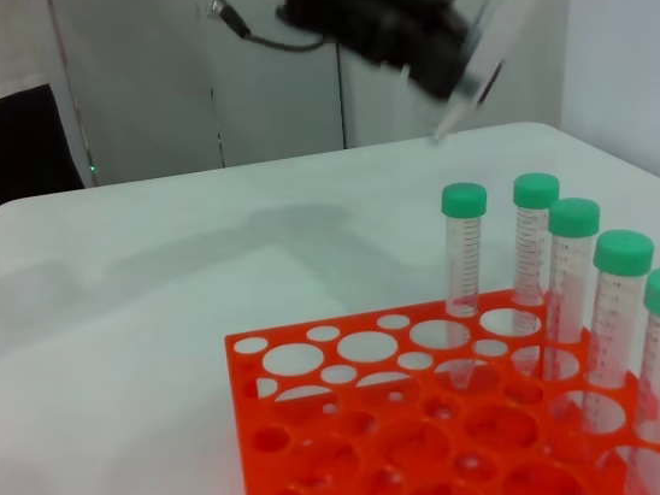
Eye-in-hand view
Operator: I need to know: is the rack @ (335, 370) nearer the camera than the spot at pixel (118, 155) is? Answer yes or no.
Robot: Yes
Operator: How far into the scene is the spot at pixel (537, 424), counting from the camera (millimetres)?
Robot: 310 mm
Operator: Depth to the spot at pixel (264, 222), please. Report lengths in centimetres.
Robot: 65.5 cm
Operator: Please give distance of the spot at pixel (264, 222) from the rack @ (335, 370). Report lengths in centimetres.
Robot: 31.3 cm
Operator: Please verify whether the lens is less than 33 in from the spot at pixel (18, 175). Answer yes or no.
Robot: No
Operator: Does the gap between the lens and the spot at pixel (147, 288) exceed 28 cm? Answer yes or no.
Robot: Yes
